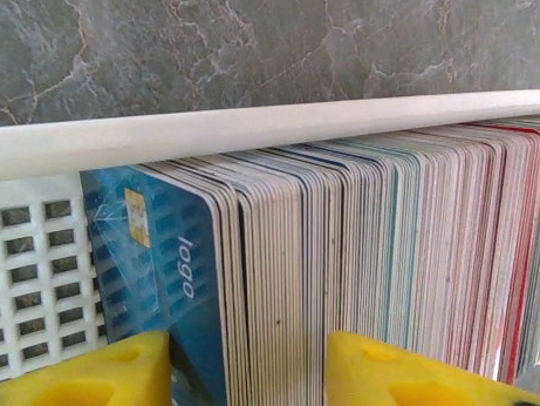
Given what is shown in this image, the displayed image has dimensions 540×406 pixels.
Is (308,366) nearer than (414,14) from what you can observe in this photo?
Yes

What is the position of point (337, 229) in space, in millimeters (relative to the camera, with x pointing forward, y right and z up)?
(90, 13, -5)

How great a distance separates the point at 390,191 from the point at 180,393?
0.061 meters

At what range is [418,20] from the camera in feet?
0.544

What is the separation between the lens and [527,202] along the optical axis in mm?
130

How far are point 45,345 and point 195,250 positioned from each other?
69 mm

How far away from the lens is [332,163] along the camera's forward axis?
0.093 metres

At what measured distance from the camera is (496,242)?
12.5 centimetres

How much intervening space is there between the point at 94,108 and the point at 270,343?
0.232 feet

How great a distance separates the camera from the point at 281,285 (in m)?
0.085

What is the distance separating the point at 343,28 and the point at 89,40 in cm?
8.1

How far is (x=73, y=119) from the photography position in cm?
10.9

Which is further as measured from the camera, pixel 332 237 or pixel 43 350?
pixel 43 350

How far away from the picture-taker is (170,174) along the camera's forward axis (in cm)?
8.4

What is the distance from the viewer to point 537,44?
8.41 inches

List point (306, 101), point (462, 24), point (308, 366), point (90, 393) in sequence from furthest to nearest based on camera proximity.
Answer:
point (462, 24), point (306, 101), point (308, 366), point (90, 393)

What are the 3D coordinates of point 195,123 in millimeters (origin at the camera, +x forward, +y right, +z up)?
(84, -14, 15)

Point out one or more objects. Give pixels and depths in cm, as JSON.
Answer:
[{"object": "blue card", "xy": [159, 255], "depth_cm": 8.9}, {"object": "credit cards", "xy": [364, 255], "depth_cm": 9.6}, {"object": "white perforated tray", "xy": [224, 132], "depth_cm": 8.7}]
